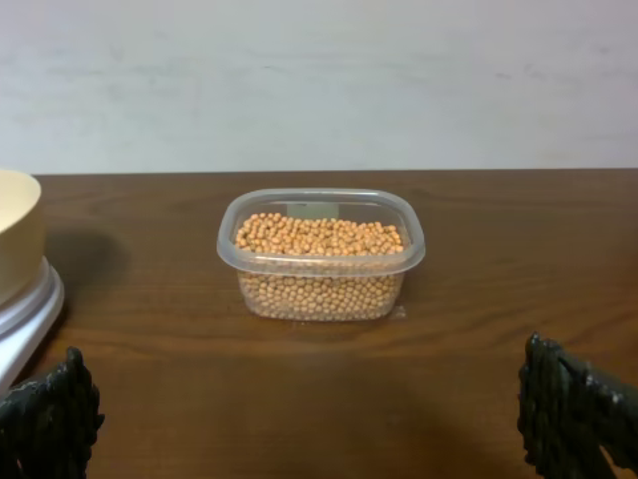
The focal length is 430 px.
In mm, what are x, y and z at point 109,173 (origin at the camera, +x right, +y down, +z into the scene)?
(-299, -94, 598)

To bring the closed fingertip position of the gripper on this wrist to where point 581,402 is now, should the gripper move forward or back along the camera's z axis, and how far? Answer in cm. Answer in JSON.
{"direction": "back", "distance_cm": 2.0}

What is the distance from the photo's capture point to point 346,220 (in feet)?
1.311

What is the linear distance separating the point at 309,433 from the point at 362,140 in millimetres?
421

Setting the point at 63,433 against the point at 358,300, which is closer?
the point at 63,433

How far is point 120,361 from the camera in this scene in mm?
311

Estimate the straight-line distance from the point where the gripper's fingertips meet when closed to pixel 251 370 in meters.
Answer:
0.225

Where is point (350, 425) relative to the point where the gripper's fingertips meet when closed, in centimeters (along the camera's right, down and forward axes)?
(2.4, 8.3, 17.9)

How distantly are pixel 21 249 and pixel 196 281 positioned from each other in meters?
0.144

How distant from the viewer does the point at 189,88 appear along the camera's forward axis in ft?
1.780

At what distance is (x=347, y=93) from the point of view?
560mm

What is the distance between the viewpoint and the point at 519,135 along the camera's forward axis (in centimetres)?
60.6

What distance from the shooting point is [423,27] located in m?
0.525

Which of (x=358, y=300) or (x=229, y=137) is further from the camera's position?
(x=229, y=137)

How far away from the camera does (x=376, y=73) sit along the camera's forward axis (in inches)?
21.62

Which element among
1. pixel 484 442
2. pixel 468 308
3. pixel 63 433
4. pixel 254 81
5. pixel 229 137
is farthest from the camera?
pixel 229 137

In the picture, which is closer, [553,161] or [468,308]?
[468,308]

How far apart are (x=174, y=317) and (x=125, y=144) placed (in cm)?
33.0

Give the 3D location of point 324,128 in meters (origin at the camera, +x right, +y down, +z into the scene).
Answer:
(0.007, -0.150, 0.583)

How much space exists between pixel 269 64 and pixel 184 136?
150 mm

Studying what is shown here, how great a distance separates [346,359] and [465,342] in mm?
95

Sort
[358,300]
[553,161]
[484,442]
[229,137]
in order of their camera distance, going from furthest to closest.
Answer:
[553,161], [229,137], [358,300], [484,442]

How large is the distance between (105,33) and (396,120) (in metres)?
0.380

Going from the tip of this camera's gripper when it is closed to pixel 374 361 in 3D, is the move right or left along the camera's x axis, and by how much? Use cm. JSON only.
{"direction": "right", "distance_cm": 4.5}

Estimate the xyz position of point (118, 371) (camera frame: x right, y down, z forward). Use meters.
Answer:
(-0.144, 0.095, 0.303)

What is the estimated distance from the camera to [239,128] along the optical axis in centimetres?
57.5

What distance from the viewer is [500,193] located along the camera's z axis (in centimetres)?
56.3
